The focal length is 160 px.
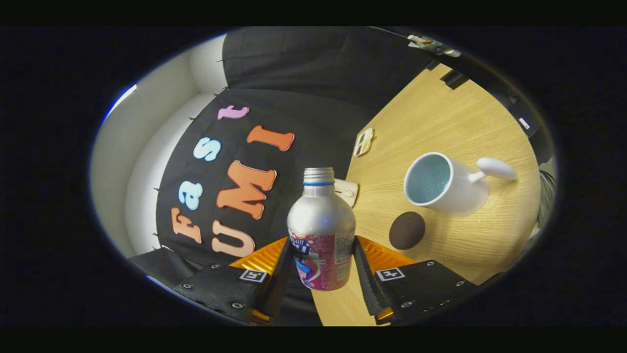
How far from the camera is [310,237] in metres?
0.114

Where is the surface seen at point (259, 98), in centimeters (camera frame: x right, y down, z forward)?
(-35.2, -60.1, 81.9)

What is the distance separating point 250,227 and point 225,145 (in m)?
0.538

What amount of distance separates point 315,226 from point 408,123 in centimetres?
32.9

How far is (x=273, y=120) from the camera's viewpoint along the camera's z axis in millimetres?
807

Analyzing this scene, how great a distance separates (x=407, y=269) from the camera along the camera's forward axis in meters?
0.069

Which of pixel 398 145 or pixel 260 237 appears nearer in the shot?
pixel 398 145

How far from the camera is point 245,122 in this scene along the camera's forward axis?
0.805 metres

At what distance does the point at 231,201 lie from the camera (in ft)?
2.486

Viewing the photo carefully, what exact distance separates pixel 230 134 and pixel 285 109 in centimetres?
35.4

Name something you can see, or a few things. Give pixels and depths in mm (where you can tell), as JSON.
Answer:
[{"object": "coaster", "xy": [407, 231]}, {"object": "bottle", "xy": [321, 231], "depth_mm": 112}, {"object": "table", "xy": [441, 127], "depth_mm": 185}, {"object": "cup", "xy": [443, 184]}]

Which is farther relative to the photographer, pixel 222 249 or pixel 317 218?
pixel 222 249

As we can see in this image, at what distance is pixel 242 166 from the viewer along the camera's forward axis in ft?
2.545

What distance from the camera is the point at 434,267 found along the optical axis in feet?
0.204

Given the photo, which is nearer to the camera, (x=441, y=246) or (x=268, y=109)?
(x=441, y=246)

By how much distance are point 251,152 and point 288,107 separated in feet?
1.175

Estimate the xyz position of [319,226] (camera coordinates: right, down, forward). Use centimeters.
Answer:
(0.2, 3.6, 11.3)

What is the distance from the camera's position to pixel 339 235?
0.377 feet
